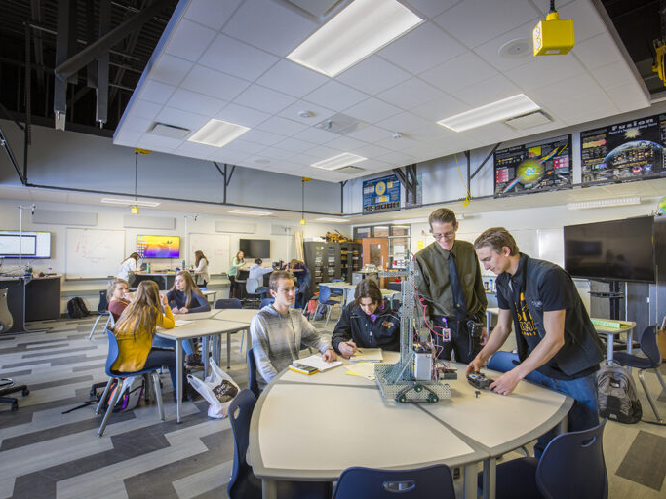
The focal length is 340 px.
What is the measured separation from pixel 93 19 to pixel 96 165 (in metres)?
4.02

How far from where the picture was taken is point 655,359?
289 cm

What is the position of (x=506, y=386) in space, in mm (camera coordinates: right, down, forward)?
(816, 643, 1555)

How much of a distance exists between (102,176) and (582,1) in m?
7.72

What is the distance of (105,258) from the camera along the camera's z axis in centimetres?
799

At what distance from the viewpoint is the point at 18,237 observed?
703cm

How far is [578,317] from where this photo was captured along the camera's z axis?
1.55 metres

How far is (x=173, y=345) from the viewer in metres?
3.92

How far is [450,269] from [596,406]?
1.06m

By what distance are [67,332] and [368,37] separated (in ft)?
22.7

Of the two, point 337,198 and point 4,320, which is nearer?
point 4,320

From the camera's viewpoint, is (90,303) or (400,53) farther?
(90,303)

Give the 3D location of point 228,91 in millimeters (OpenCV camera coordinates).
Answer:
(-1062, -1620, 3449)

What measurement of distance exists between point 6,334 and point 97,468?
5.39 meters

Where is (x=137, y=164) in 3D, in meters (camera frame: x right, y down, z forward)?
(-4.11, -1.80, 7.18)

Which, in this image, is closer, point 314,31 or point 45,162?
point 314,31

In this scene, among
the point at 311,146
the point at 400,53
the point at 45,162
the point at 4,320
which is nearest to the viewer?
the point at 400,53

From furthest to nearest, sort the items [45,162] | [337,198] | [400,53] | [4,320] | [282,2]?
[337,198], [45,162], [4,320], [400,53], [282,2]

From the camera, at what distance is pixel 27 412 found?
309 centimetres

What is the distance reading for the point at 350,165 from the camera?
619 cm

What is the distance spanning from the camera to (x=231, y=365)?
14.3 ft

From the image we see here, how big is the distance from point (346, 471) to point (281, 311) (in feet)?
5.35

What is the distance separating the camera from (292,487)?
4.41 feet
